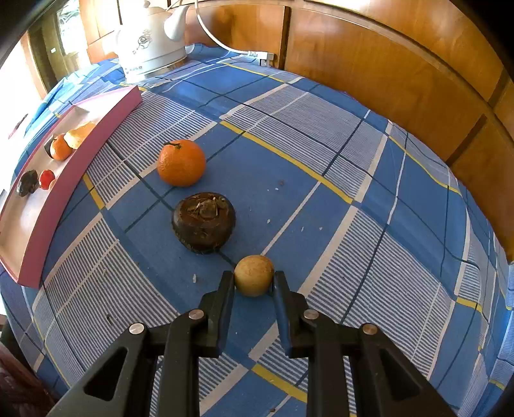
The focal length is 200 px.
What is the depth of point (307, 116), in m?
0.22
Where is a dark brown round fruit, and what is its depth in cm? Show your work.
Location: (204, 217)
Edges: (176, 236), (233, 207)
Size in pixels = sqrt((233 - 176)^2 + (236 - 207)^2) = 64 px
Physical size ≈ 4.3 cm
Distance = focal length * physical size / size in pixels = 200 * 4.3 / 64 = 13.4 cm
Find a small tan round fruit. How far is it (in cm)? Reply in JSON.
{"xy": [254, 271], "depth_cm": 11.4}
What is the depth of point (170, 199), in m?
0.16
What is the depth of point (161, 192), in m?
0.16
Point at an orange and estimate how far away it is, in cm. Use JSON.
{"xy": [181, 162], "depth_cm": 14.0}
